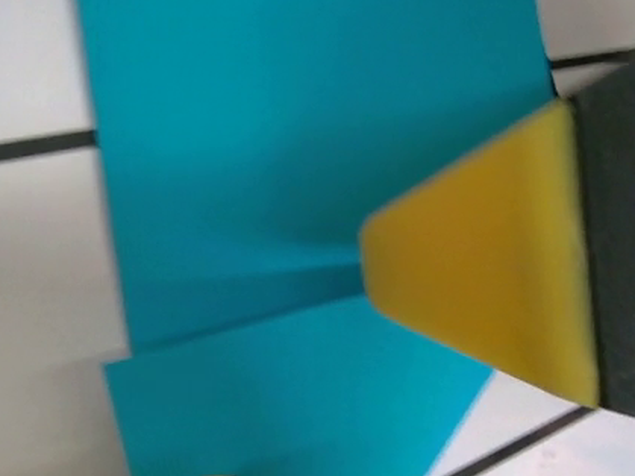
In camera coordinates, pixel (488, 293) has a depth of 3.0 inches.
Pixel (597, 284) lies at roughly 2.6 inches from the camera.
As the crow flies, pixel (156, 279) to pixel (588, 132) is 3.5 inches.
The depth of pixel (156, 279) exceeds that of pixel (540, 240) by 2.2 inches.
As the crow flies, pixel (135, 75) to pixel (597, 284) is 4.0 inches.
The distance from the camera to pixel (250, 305) is 5.2 inches.
The z-distance from the camera to pixel (588, 132) is 2.6 inches.
Relative to the camera, pixel (135, 75) sits at a depth of 5.1 inches.
